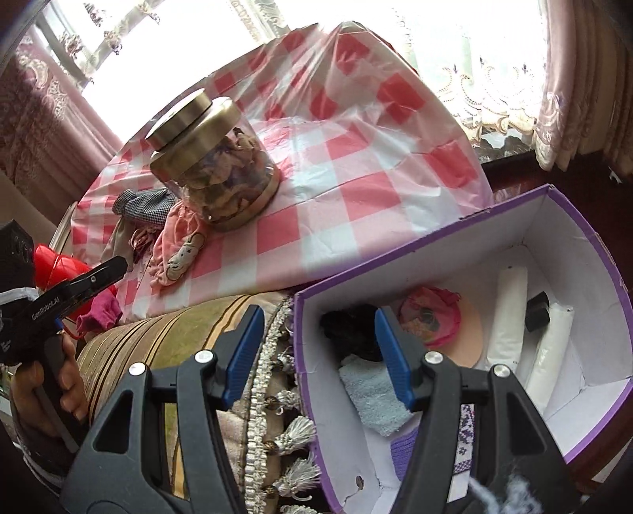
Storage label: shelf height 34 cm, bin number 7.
**Question:** How far away does the box near (x=467, y=253) sit from the point where this was shot, in mm? Format: JSON
**Answer:** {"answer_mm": 239}

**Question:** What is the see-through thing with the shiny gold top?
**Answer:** It is a clear jar with a gold-coloured lid.

**Question:** Estimate the camera's range to the spot near (x=372, y=395). Measure in mm. Format: JSON
**Answer:** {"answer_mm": 218}

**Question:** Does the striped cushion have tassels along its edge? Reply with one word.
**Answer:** Yes

**Question:** Are the camera and the spot at pixel (x=332, y=295) more than 300 mm apart? Format: JSON
**Answer:** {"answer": false}

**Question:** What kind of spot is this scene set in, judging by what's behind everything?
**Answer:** It is indoors, beside a bright window with patterned curtains.

**Question:** What distance separates the scrunchie near (x=348, y=328) from the camera, in mm? Format: JSON
**Answer:** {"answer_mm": 234}

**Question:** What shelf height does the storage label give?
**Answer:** The label gives a shelf height of 34 cm.

